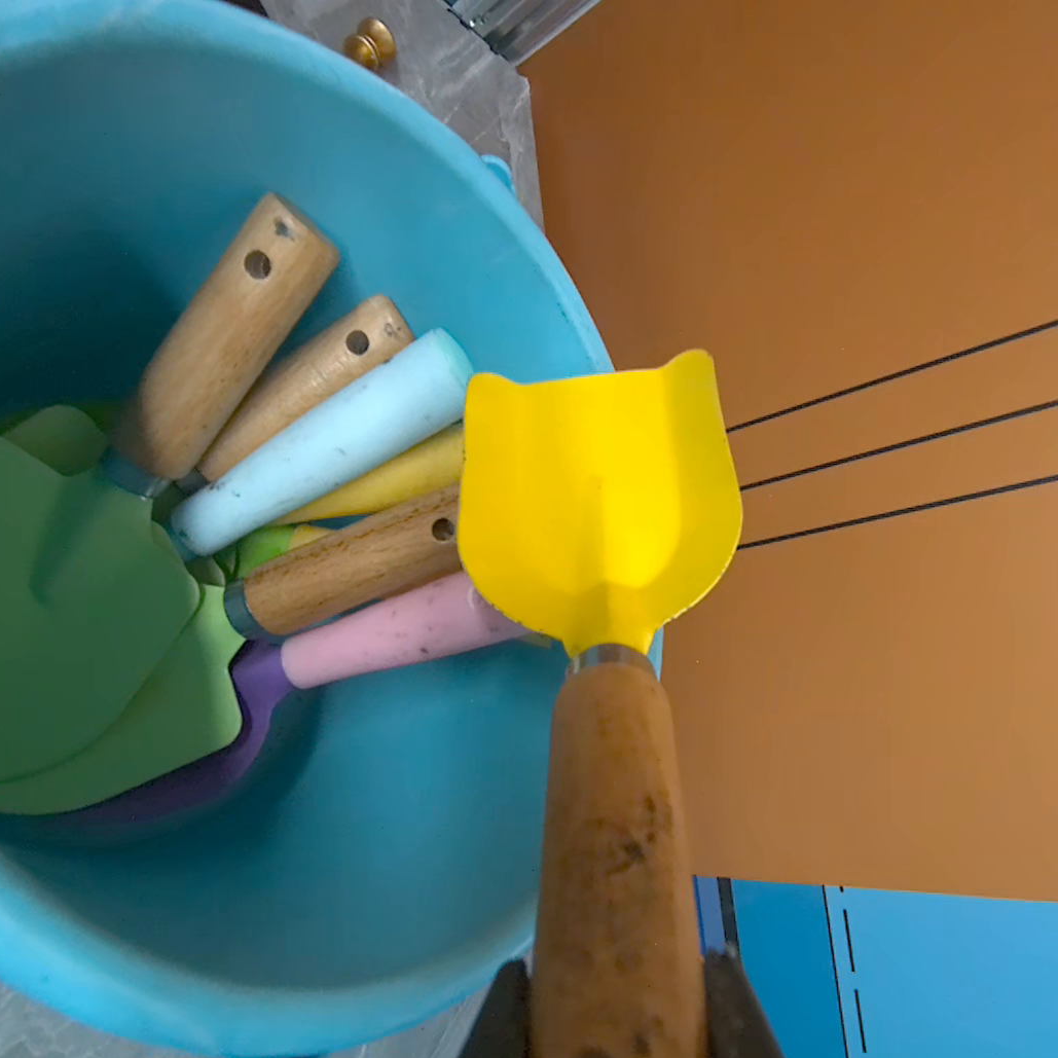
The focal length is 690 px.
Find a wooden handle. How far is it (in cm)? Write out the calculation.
Pixel: (266, 280)
Endpoints: (137, 465), (307, 220)
Span in the image = sqrt((307 - 137)**2 + (465 - 220)**2) = 298 px
Real span ~ 8.0 cm
Distance = focal length * real span / span in the image = 690 * 8.0 / 298 = 18.5 cm
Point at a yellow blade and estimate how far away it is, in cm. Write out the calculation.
Pixel: (602, 503)
Endpoints: (458, 526), (738, 493)
Span in the image = sqrt((738 - 458)**2 + (526 - 493)**2) = 282 px
Real span ~ 5.6 cm
Distance = focal length * real span / span in the image = 690 * 5.6 / 282 = 13.7 cm
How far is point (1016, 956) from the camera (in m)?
0.369
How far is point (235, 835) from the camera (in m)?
0.218
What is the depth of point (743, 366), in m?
0.450
